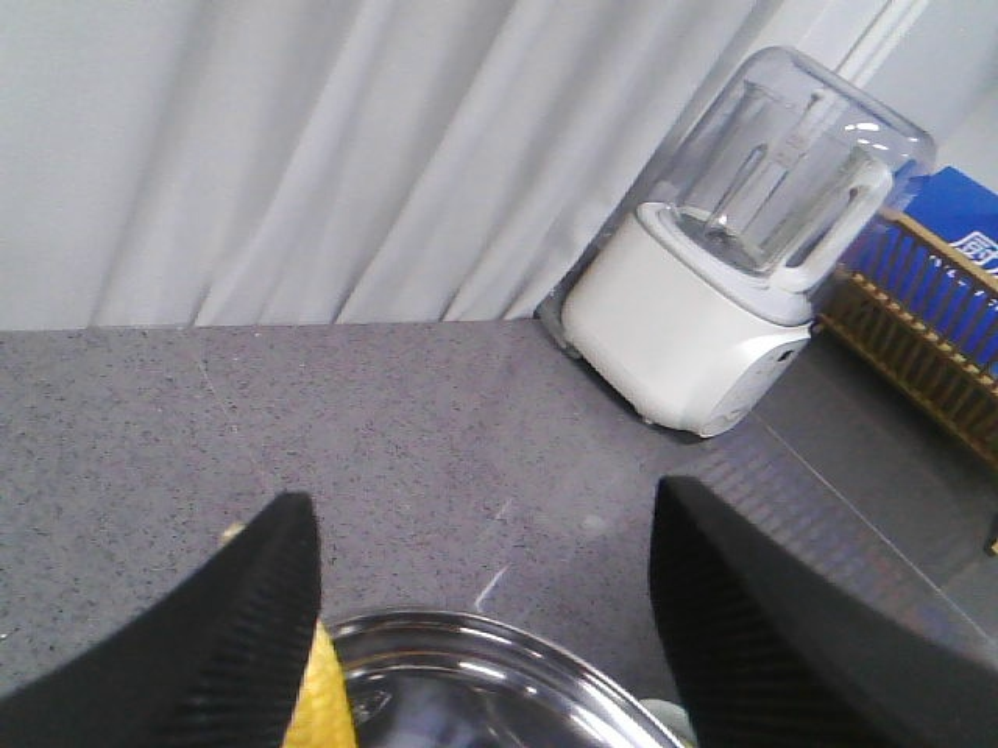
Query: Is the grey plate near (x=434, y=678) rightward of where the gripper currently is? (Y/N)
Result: N.
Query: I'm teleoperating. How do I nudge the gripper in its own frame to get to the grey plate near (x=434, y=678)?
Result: Left by 19 mm, down by 191 mm and forward by 162 mm.
